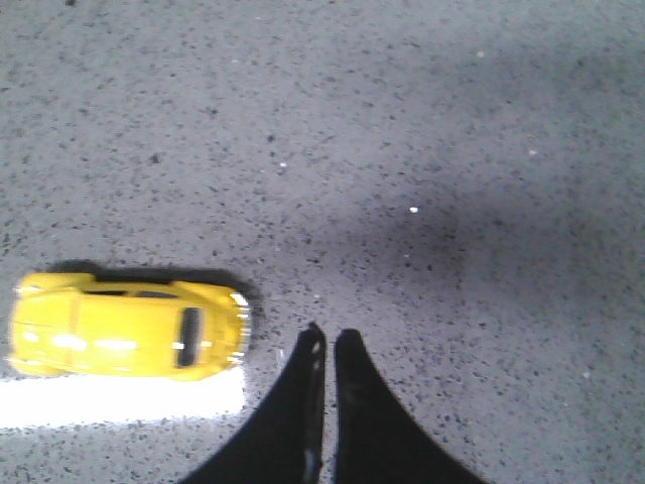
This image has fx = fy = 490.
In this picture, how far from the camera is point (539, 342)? About 0.257 metres
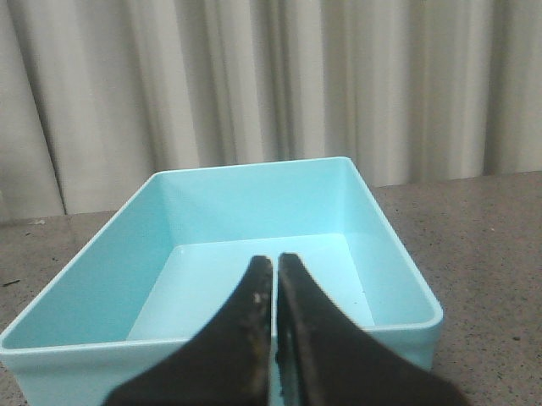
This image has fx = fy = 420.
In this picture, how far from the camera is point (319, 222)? About 0.530 metres
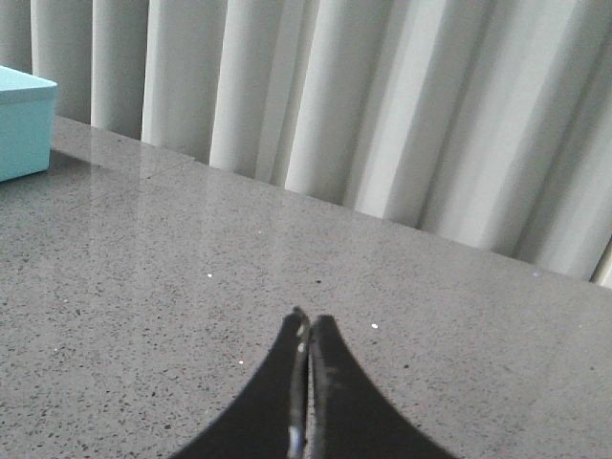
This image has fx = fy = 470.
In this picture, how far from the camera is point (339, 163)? About 0.672 metres
